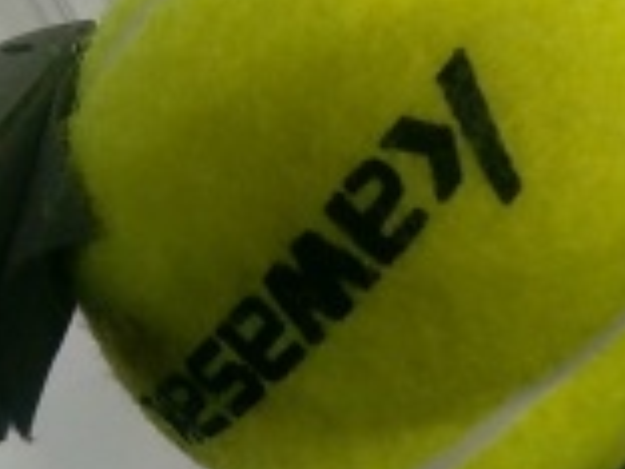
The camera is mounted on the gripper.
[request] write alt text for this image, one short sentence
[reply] Close-up of a yellow-green tennis ball with black lettering, next to a dark piece at the left edge.
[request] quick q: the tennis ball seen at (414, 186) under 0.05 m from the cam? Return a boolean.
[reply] False
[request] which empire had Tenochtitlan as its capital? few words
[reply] The Aztec Empire
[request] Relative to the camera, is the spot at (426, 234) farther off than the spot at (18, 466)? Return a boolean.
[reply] False
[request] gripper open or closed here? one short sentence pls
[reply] I can't tell, because only a dark piece at the left edge is visible and it may or may not be part of the gripper.
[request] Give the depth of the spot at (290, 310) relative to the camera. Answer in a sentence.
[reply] The spot at (290, 310) sits about 0.069 m away.
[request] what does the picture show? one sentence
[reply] A fuzzy yellow-green tennis ball with slanted black printing and a pale seam fills most of the view, with a dark grey piece and a light background at the left.
